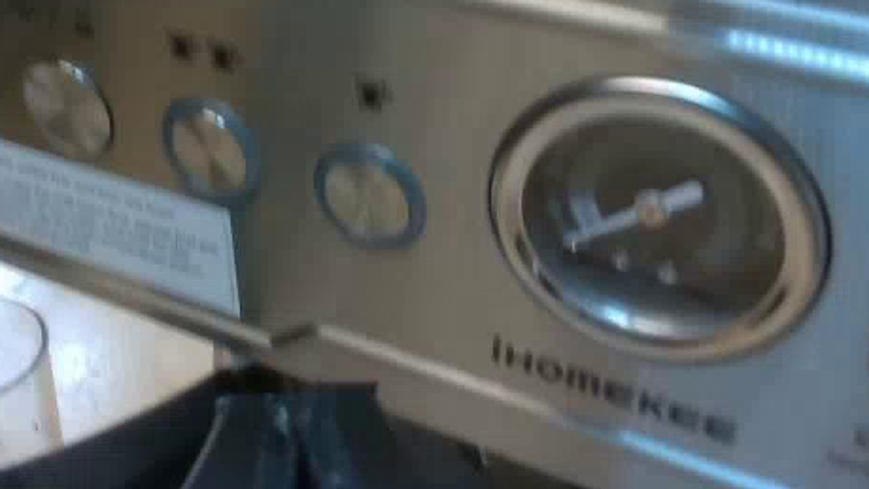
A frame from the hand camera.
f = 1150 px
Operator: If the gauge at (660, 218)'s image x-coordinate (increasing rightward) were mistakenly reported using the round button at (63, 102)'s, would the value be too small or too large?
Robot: too small
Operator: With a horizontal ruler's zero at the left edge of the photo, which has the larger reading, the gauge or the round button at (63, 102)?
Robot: the gauge
